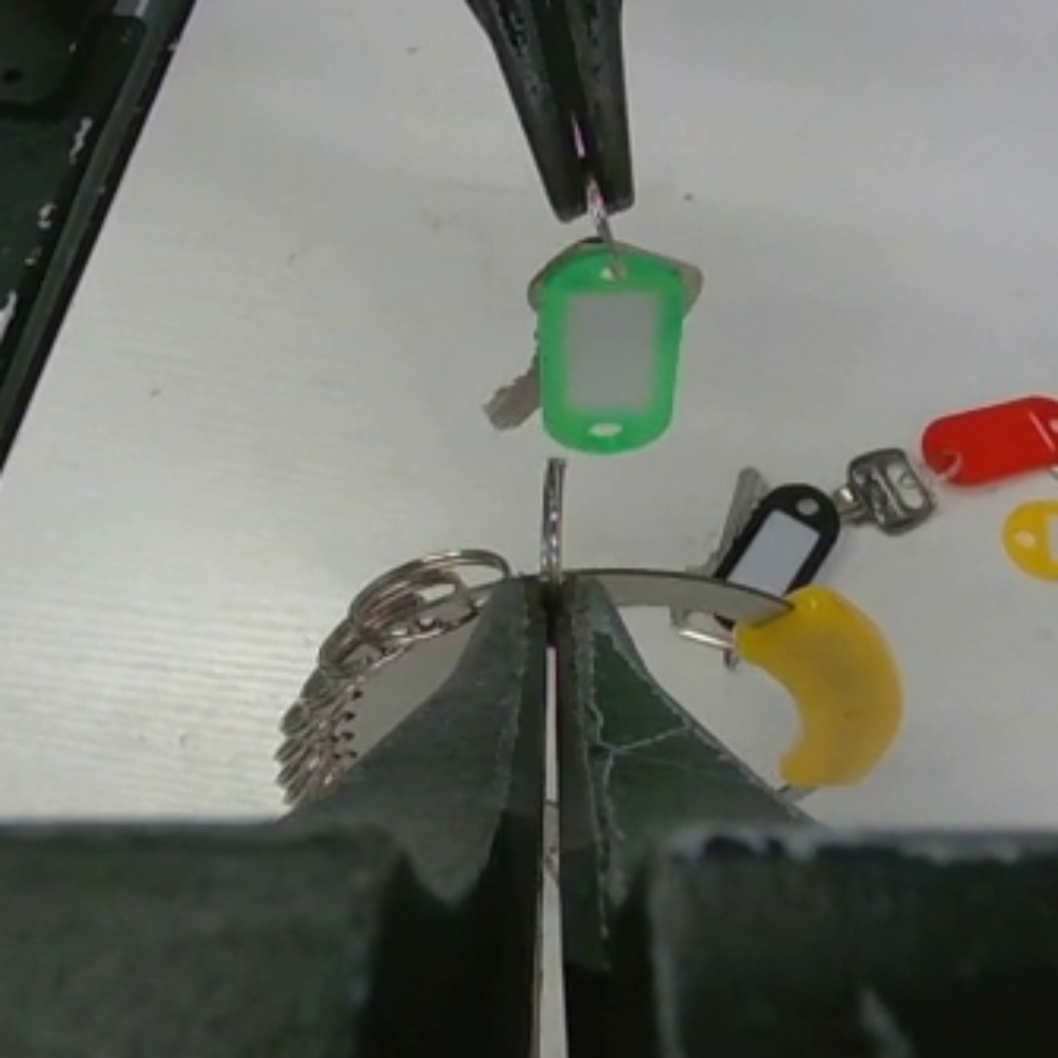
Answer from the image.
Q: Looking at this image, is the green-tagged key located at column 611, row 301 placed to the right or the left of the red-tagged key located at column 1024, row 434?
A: Left.
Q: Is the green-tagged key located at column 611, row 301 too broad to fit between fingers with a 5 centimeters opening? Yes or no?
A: No.
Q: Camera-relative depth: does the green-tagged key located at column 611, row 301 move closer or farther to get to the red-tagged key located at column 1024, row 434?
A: Farther.
